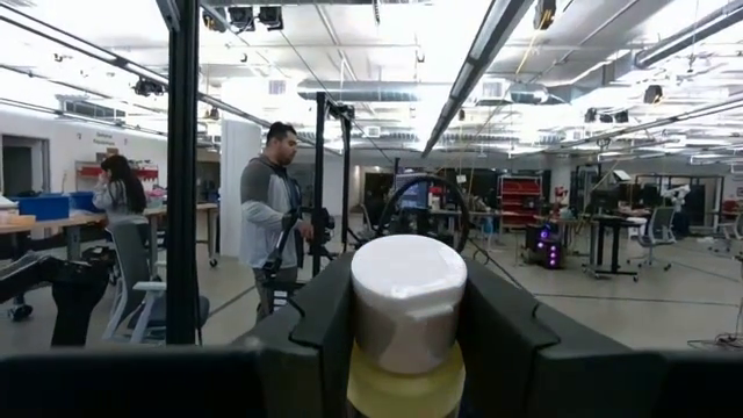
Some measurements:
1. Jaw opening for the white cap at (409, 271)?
1 inch
